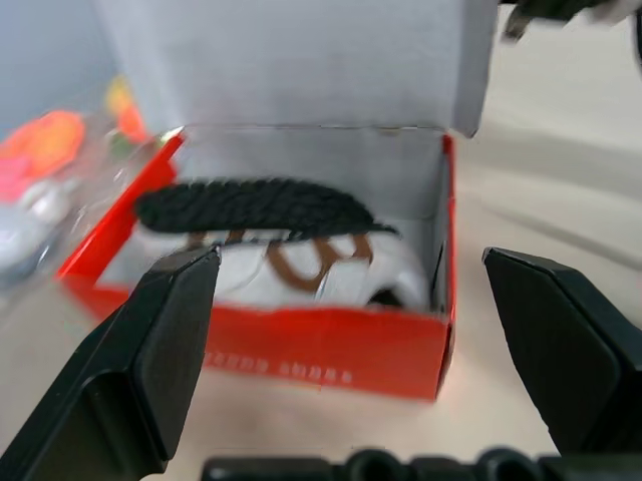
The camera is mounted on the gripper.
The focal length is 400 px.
### Work out how far the shoes at column 269, row 235 is from the camera's viewpoint. Report lengths in cm. Return JSON.
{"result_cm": 23.8}

### Work out how far the surface at column 551, row 274 is from the camera's viewpoint. Report lengths in cm. Return JSON.
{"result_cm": 7.7}

### Work out how far the surface at column 463, row 16 is from the camera's viewpoint. Report lengths in cm. Return JSON.
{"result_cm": 20.5}

### Work out how far the surface at column 231, row 157 is from the camera's viewpoint. Report lengths in cm. Return JSON.
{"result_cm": 30.1}

### Work out how far the surface at column 30, row 196 is from the camera's viewpoint. Report lengths in cm. Return JSON.
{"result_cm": 33.1}

### Work out how far the surface at column 407, row 124 is from the camera's viewpoint. Report lengths in cm. Return JSON.
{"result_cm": 25.1}

### How far off is the surface at column 183, row 32 from whoever took this picture (cm)? Return JSON.
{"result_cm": 24.2}

